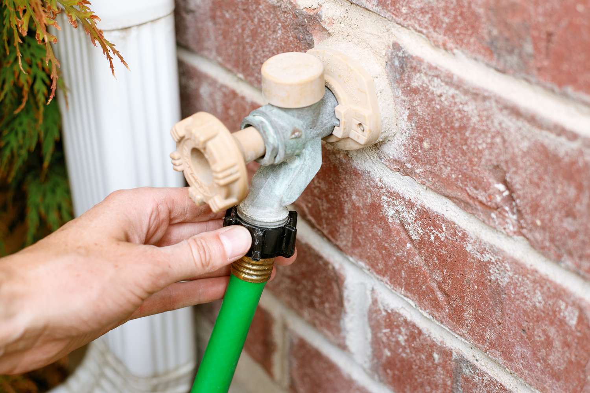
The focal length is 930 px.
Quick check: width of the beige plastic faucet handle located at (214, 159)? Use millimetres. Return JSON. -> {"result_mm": 58}
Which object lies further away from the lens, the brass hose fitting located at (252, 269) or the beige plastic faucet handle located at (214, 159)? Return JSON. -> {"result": "brass hose fitting"}
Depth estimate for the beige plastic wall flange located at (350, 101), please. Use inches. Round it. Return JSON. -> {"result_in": 23}
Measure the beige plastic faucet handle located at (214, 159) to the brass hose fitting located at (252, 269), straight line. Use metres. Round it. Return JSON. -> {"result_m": 0.12}
